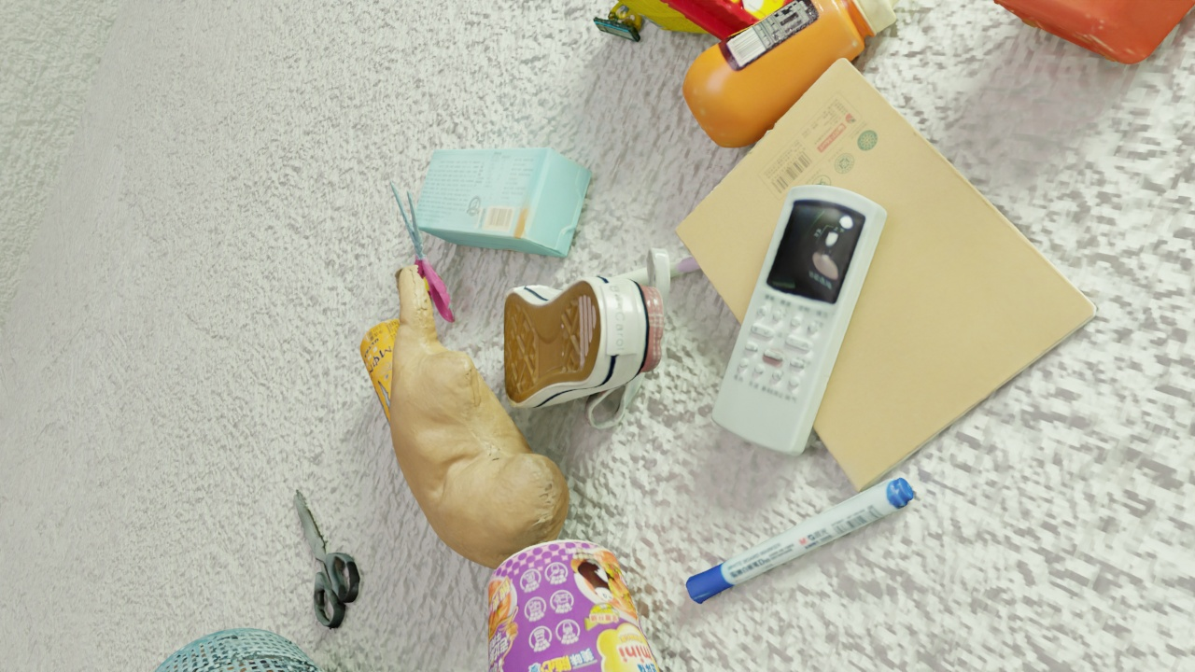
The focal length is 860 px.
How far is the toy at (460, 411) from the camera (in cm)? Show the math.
Opposite edges: (396, 281), (565, 519)
Physical span parallel to the image plane: about 20.7 cm
Span in pixels = sqrt((565 - 396)^2 + (519 - 281)^2) = 292 px
Depth = focal length * physical span / span in pixels = 860 * 20.7 / 292 = 61.0 cm
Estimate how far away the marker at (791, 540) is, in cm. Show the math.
Opposite edges: (689, 595), (909, 487)
Physical span parallel to the image plane: about 13.6 cm
Span in pixels = sqrt((909 - 689)^2 + (595 - 487)^2) = 245 px
Depth = focal length * physical span / span in pixels = 860 * 13.6 / 245 = 47.7 cm
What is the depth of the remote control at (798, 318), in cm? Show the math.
Opposite edges: (843, 189), (753, 443)
Physical span parallel to the image plane: about 15.1 cm
Span in pixels = sqrt((843 - 753)^2 + (443 - 189)^2) = 269 px
Depth = focal length * physical span / span in pixels = 860 * 15.1 / 269 = 48.3 cm
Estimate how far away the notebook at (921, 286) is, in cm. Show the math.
Opposite edges: (744, 155), (987, 398)
Physical span parallel to the image plane: about 19.3 cm
Span in pixels = sqrt((987 - 744)^2 + (398 - 155)^2) = 344 px
Depth = focal length * physical span / span in pixels = 860 * 19.3 / 344 = 48.2 cm
